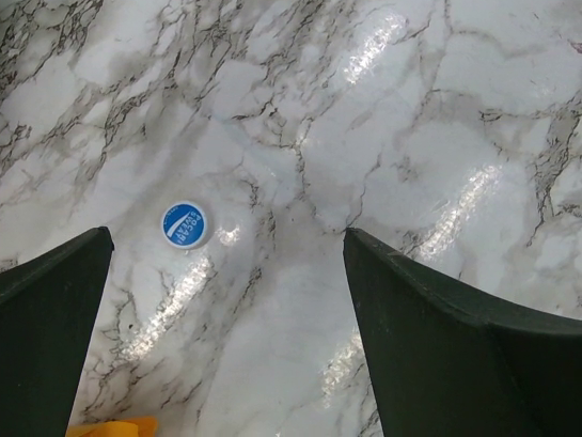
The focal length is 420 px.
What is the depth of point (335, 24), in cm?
27.1
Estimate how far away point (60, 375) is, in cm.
11.1
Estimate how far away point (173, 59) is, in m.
0.279
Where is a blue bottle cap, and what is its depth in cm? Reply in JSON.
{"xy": [184, 220], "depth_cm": 24.8}
